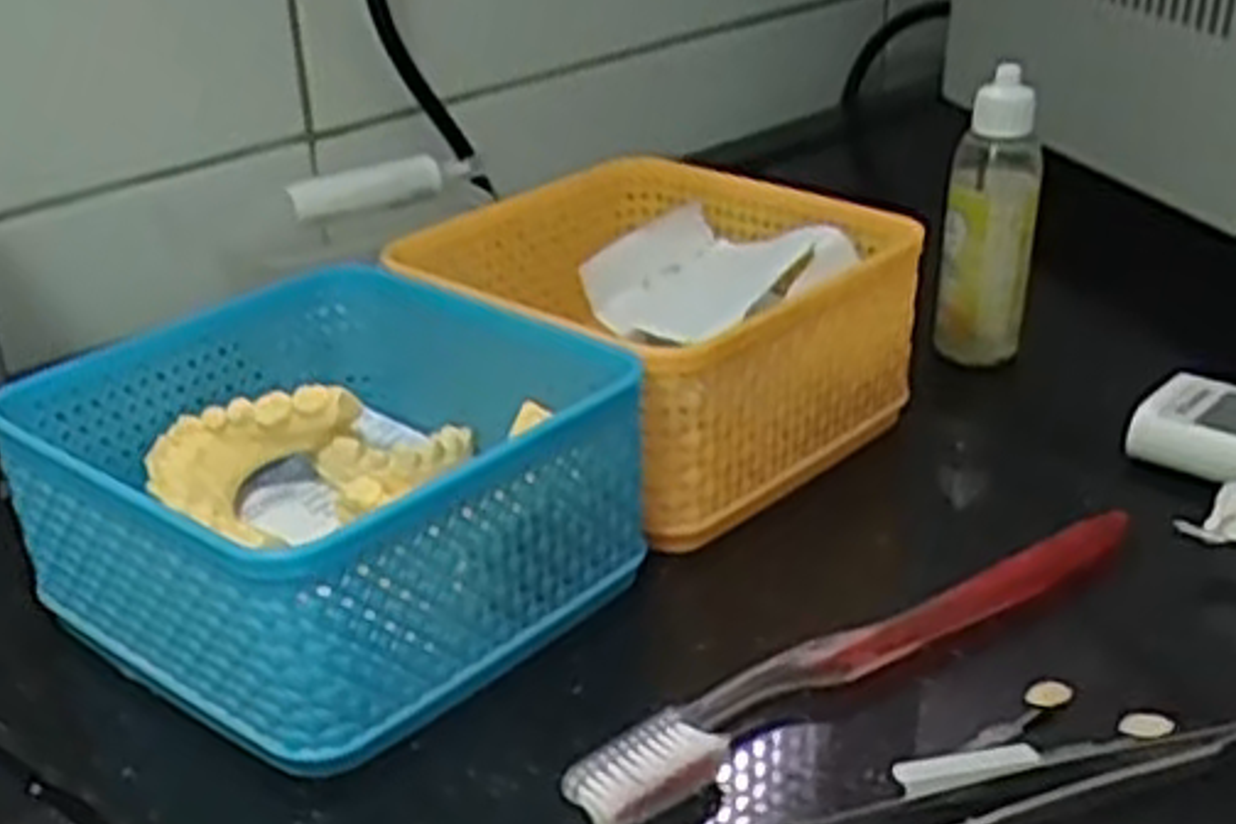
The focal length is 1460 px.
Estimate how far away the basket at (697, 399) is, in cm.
47.3
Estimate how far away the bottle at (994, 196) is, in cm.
54.4
